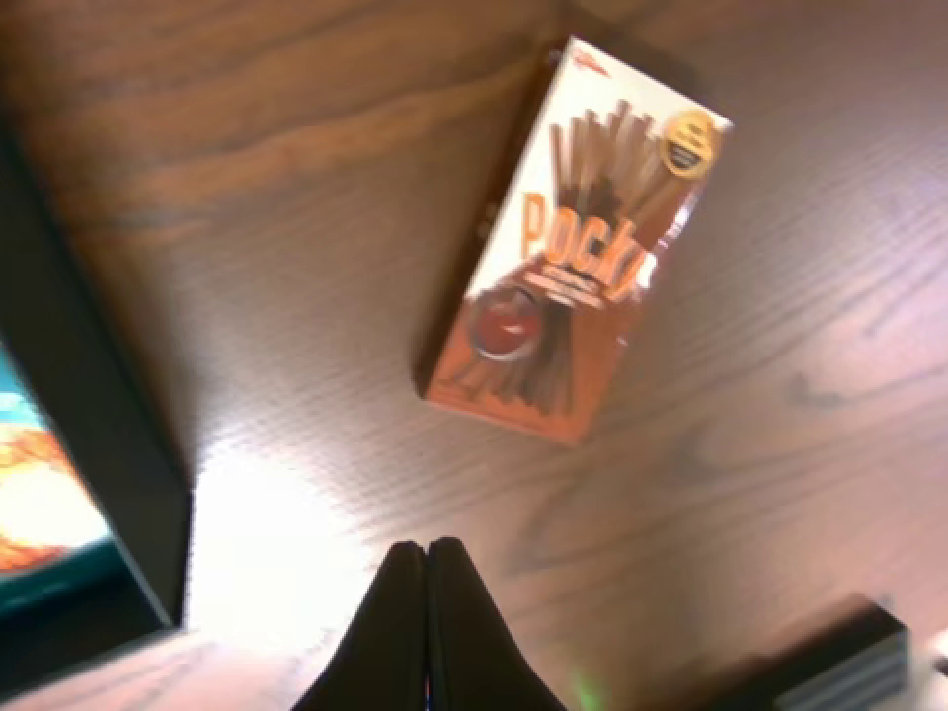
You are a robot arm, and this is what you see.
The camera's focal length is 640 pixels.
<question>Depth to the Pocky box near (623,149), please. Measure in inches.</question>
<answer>10</answer>
